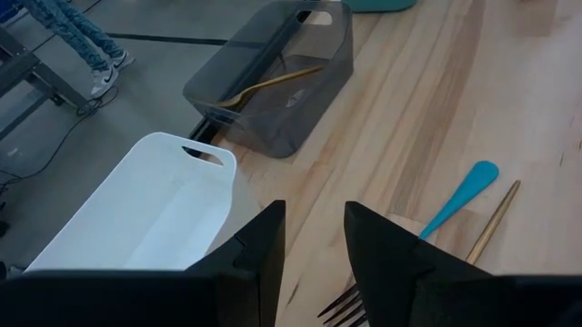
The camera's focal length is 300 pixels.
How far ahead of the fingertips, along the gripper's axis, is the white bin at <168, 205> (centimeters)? 21.5 cm.
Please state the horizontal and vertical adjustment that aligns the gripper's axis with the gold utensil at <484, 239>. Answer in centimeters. 14.2 cm to the right and 7.9 cm down.
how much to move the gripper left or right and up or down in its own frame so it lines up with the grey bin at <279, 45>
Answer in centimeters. 3.2 cm to the left and 7.5 cm up.
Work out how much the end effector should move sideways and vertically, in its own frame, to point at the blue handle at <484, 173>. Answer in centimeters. 16.1 cm to the right and 4.0 cm down.
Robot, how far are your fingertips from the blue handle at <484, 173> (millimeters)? 222 mm.
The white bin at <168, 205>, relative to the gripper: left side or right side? Left.
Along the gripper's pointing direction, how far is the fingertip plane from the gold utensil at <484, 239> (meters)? 0.103 m.
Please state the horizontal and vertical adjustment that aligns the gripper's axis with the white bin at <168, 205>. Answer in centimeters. 15.9 cm to the left and 10.8 cm down.
